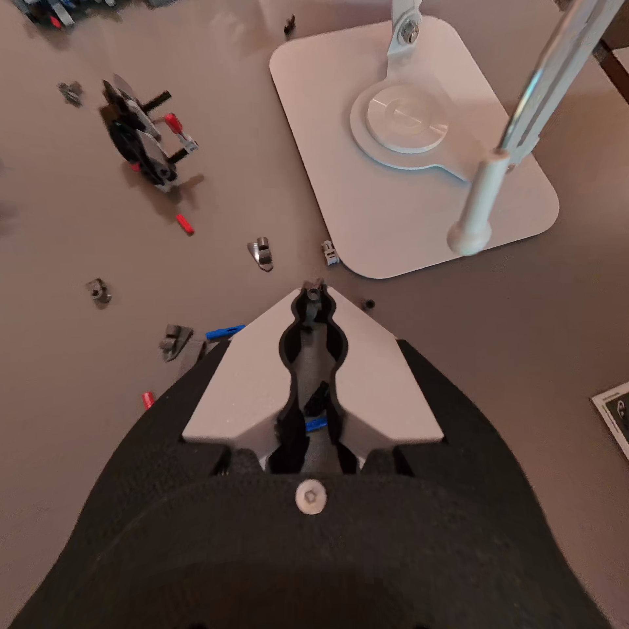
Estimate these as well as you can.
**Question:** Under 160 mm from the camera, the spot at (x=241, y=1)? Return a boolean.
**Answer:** false

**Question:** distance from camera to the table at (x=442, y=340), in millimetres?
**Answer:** Looks like 168 mm.

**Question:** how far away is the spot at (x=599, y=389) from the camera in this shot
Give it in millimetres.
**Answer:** It's roughly 162 mm from the lens.

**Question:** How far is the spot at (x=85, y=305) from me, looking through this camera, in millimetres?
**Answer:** The spot at (x=85, y=305) sits about 170 mm away.

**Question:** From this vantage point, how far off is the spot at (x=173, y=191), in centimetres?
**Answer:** I'd say 19.2 cm.

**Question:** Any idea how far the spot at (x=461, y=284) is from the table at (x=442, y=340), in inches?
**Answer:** Roughly 1.7 in.

